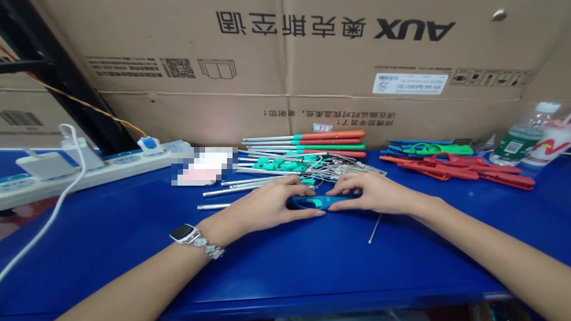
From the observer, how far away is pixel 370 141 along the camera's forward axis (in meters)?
0.517

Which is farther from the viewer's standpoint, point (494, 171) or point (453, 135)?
point (453, 135)

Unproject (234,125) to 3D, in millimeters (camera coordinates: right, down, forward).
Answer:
(-109, -102, 520)

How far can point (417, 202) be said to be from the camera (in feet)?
0.840

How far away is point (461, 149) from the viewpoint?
44.3 centimetres

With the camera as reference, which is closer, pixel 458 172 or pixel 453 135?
pixel 458 172

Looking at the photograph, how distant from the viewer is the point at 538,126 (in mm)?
372

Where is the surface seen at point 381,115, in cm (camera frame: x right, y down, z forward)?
(21.2, -13.2, 46.2)

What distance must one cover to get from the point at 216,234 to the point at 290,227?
9.8 centimetres

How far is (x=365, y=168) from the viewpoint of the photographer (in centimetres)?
43.7

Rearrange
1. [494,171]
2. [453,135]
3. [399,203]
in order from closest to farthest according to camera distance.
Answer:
1. [399,203]
2. [494,171]
3. [453,135]

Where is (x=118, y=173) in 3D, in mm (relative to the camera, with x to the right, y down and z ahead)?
(-300, 33, 472)

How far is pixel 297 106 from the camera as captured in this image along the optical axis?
18.52 inches

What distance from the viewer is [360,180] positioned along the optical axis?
0.304 metres

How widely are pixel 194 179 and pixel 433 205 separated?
0.412 metres

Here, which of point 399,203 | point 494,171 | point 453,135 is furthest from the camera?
point 453,135

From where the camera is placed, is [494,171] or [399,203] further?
[494,171]

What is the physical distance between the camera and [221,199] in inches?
15.96

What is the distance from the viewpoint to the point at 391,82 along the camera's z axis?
40.5cm

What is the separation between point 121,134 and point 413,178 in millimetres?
655

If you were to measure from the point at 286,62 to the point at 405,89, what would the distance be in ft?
0.783

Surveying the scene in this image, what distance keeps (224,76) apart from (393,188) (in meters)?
0.392

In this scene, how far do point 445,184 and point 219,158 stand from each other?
0.478 metres
